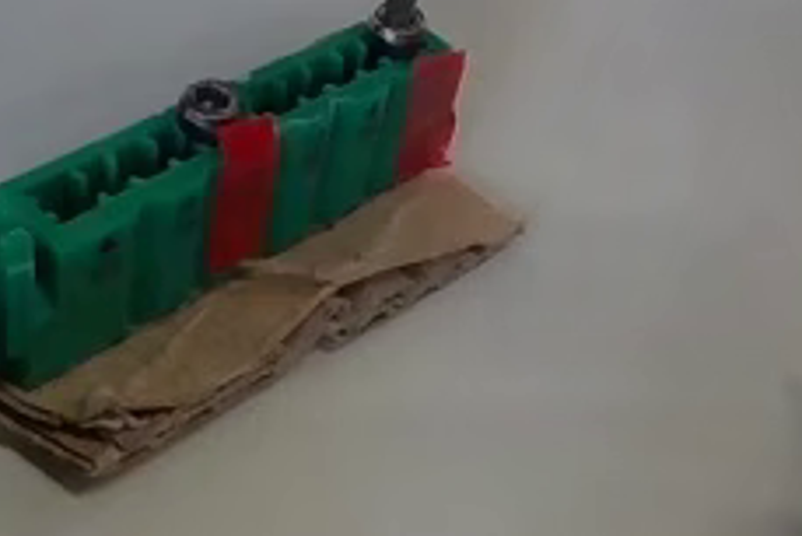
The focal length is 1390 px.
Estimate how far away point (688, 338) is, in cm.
11.9
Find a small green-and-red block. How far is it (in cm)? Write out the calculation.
Pixel: (117, 232)
Opposite edges: (167, 113), (246, 257)
Size in pixels = sqrt((246 - 167)^2 + (257 - 113)^2) = 164 px
Real size ≈ 1.3 cm
Depth = focal length * real size / size in pixels = 1390 * 1.3 / 164 = 11.0 cm
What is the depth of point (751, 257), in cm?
12.6
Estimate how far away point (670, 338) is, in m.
0.119
